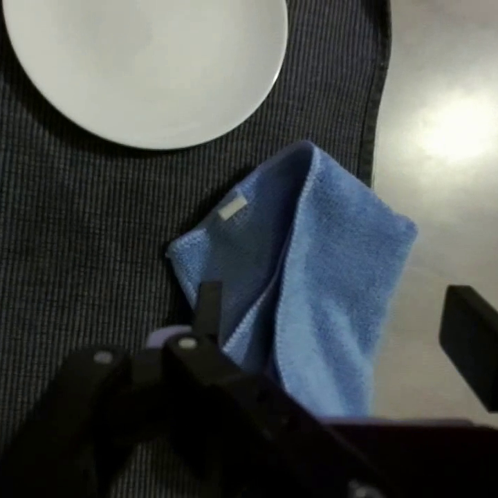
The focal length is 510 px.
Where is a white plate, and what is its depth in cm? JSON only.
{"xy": [148, 68], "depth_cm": 27.2}
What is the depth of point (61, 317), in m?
0.264
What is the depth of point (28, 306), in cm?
26.0
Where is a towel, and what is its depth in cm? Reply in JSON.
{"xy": [335, 250], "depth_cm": 28.3}
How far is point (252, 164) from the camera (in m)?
0.288
